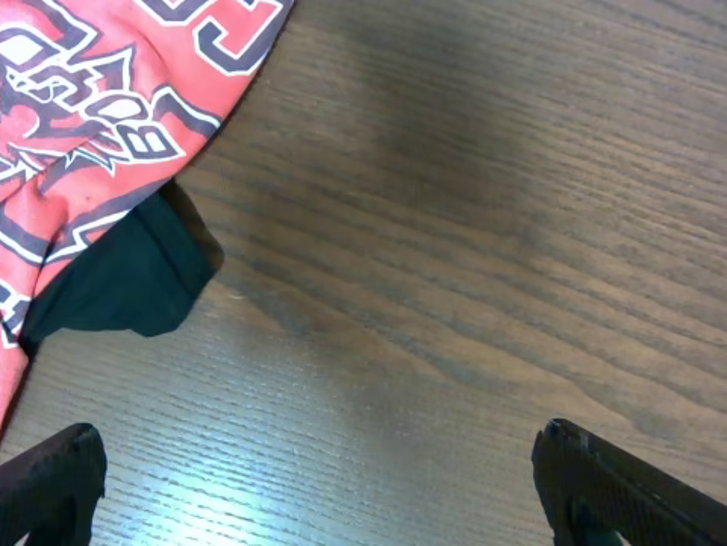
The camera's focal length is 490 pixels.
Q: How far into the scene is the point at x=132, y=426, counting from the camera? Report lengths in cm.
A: 20.2 cm.
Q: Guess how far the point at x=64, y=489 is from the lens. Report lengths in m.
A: 0.077 m.
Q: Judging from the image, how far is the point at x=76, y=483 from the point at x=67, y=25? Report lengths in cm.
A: 19.3 cm.
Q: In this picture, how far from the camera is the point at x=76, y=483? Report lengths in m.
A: 0.082 m.
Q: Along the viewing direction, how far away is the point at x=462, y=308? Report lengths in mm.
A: 225 mm.
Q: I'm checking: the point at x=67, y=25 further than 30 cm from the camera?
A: No.
